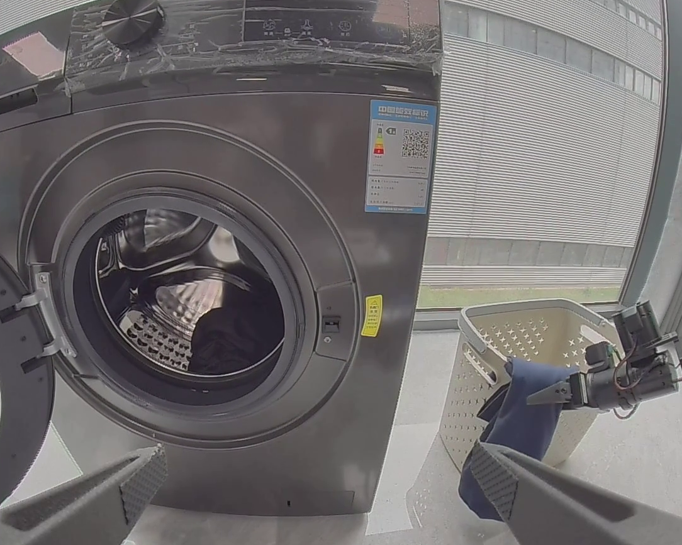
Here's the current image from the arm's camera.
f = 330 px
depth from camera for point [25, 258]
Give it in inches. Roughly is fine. 12 inches
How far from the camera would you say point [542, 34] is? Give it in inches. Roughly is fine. 38 inches
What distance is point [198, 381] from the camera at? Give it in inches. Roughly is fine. 19 inches
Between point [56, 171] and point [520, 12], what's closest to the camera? Point [56, 171]
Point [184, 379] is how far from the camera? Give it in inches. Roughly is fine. 18 inches
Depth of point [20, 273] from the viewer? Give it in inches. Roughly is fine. 12 inches
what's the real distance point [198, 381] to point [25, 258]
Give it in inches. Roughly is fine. 12 inches
